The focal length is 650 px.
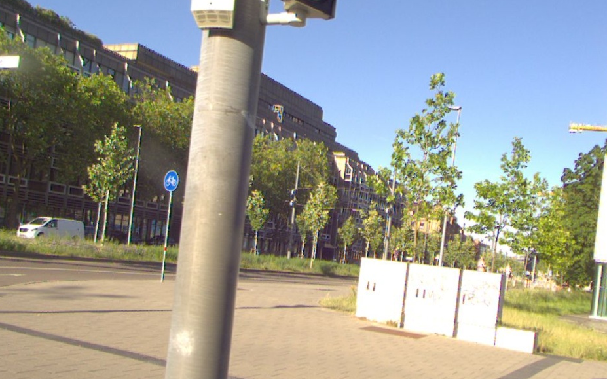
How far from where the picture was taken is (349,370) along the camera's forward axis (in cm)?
808

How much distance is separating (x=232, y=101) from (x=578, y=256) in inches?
2707

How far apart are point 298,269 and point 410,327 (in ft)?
94.1

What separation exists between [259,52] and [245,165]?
0.47 metres

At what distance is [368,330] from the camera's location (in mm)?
12876

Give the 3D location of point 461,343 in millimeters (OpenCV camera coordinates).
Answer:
(3181, 2962, 12688)

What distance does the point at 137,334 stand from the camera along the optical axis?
9.23 metres

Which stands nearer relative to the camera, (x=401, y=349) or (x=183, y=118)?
(x=401, y=349)

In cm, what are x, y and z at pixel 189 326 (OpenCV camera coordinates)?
(-189, 219, 1058)

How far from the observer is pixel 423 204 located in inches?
795

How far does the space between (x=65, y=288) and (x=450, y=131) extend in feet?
41.0

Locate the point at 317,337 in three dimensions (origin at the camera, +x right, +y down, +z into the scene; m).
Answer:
(0.25, 2.44, 10.89)

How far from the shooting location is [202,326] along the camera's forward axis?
1083 centimetres

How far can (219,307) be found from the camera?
269cm

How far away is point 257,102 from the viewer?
111 inches

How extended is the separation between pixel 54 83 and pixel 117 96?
9.35 meters

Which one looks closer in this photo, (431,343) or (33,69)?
(431,343)

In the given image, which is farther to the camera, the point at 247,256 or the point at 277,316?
the point at 277,316

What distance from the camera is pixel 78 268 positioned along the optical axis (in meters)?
21.2

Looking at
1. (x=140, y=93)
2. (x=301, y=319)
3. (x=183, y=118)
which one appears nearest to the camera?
(x=301, y=319)

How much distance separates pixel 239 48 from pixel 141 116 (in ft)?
211

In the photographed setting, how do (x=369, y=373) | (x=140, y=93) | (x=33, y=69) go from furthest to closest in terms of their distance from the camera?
(x=140, y=93), (x=33, y=69), (x=369, y=373)

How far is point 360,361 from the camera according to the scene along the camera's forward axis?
29.3ft
